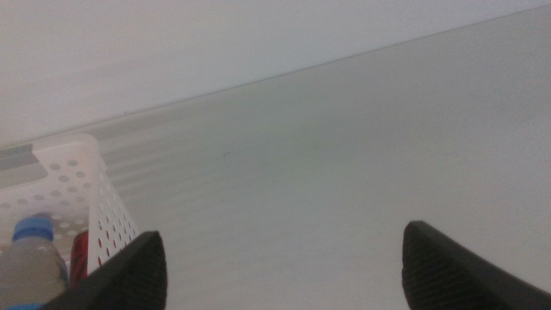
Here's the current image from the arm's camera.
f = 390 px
- What forward distance along the gripper's axis separates the fingertips from the red can near [79, 253]? Use a full sentence.
- To be level with the red can near [79, 253], the gripper must still advance 199 mm.
- I need to line up with the red can near [79, 253]. How far sideways? Use a full sentence.
- Compared with the fingertips, the red can near [79, 253] sits off to the side by 180 mm to the left.
- lateral offset of the dustbin near [108, 214] from the gripper fingers? Use a full sentence.
- I need to move sideways to line up with the dustbin near [108, 214], and the move is 140 mm to the left.
- How far to go forward till I'm level with the dustbin near [108, 214]? Use a full sentence.
- The fingertips would come level with the dustbin near [108, 214] after a forward move of 183 mm.
